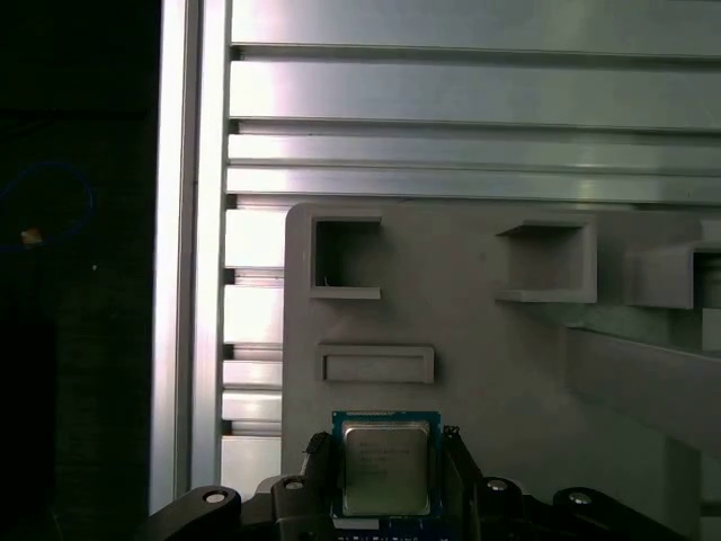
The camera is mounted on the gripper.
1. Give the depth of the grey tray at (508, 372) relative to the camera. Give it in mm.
229 mm
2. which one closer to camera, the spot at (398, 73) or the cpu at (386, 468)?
the cpu at (386, 468)
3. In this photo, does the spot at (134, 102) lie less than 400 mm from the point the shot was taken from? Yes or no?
no
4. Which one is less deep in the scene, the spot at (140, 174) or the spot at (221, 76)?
the spot at (221, 76)
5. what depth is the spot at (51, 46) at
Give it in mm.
1087 mm
